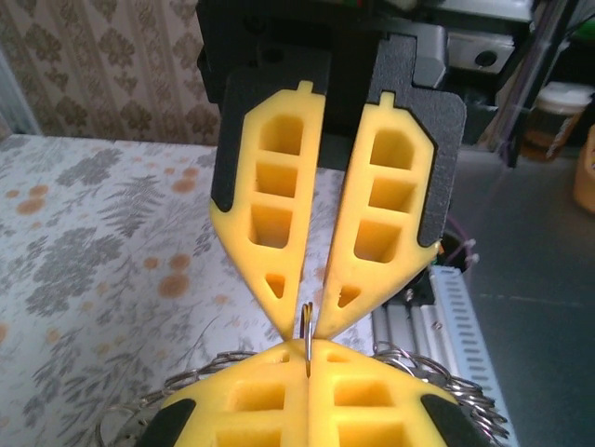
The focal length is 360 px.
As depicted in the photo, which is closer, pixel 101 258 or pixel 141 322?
pixel 141 322

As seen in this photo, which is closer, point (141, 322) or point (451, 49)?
point (451, 49)

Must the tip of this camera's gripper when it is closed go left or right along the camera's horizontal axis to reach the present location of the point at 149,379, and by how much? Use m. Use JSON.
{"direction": "left", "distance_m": 0.163}

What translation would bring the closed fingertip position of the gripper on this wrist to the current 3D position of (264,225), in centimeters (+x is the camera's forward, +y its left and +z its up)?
(0.7, 1.2, 3.4)

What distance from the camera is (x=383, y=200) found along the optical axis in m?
0.100

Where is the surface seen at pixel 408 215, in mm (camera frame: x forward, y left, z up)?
(92, -27, 2)

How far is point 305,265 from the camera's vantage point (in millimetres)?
506

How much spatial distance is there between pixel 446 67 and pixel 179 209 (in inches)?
21.31

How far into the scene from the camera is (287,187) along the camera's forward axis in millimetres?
101

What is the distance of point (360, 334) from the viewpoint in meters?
0.430

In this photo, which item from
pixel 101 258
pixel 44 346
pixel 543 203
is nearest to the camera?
pixel 44 346

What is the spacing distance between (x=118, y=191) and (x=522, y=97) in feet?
2.421

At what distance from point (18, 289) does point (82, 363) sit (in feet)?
0.515

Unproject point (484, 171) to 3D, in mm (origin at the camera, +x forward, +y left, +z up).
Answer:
(698, -357, 101)

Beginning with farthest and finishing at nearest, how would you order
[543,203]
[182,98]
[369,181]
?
[182,98] > [543,203] > [369,181]

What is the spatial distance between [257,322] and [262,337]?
2.2 centimetres

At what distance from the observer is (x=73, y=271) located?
0.483m

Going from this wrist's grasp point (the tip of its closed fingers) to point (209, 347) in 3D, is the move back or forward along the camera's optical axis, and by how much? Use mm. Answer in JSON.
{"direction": "forward", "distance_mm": 317}

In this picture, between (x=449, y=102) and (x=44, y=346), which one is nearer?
(x=449, y=102)

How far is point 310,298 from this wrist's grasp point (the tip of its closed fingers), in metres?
0.377

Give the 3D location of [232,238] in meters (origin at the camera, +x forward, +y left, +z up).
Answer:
(0.092, 0.017, -0.004)

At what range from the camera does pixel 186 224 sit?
0.559m

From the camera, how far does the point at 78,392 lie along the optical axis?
369 millimetres

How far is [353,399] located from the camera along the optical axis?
0.241 feet

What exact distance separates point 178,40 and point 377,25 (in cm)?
67.1

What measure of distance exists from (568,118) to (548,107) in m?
0.042

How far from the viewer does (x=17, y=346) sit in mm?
402
